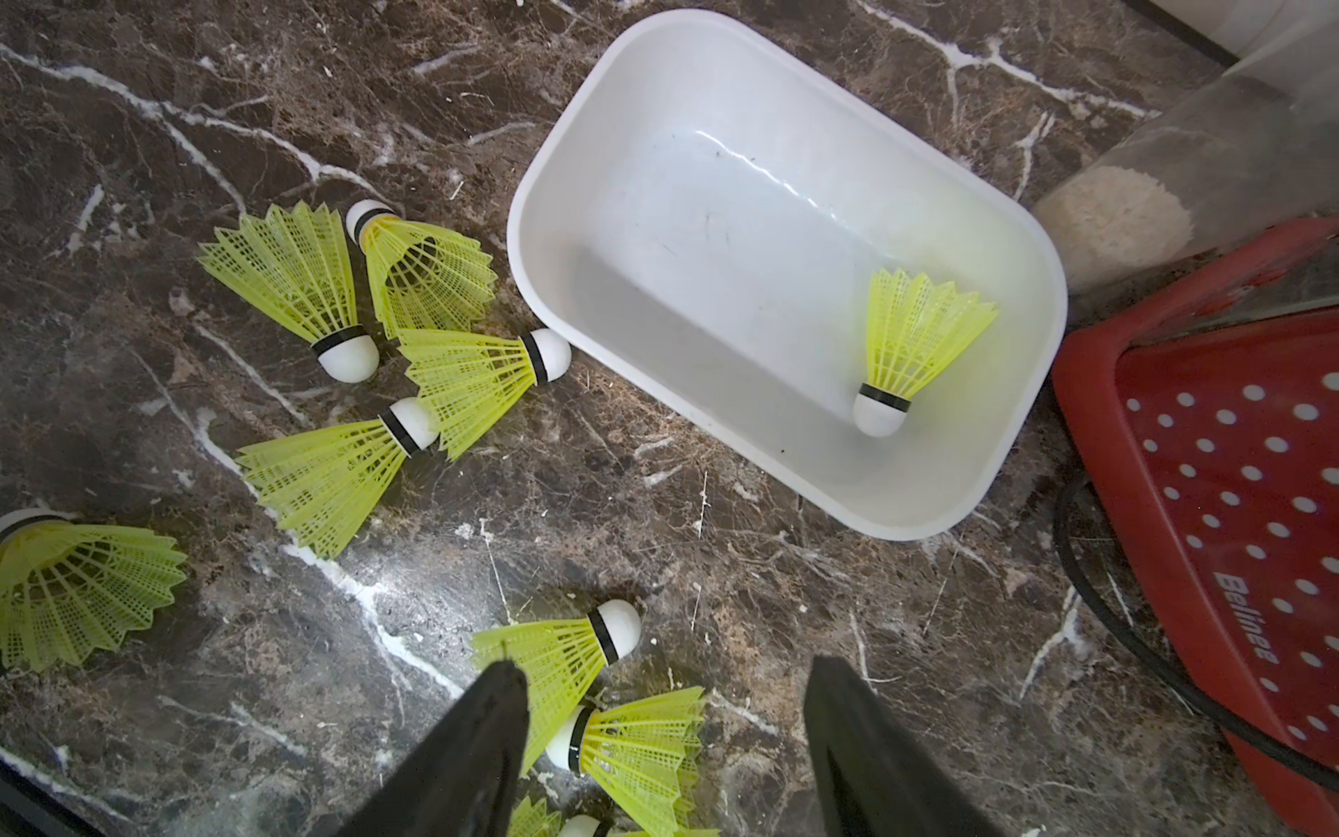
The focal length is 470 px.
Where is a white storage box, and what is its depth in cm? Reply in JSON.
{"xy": [722, 193], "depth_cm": 27.9}
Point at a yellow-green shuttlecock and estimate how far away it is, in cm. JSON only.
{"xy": [318, 475], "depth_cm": 21.5}
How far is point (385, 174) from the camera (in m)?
0.276
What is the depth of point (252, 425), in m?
0.262
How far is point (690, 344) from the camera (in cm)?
27.1
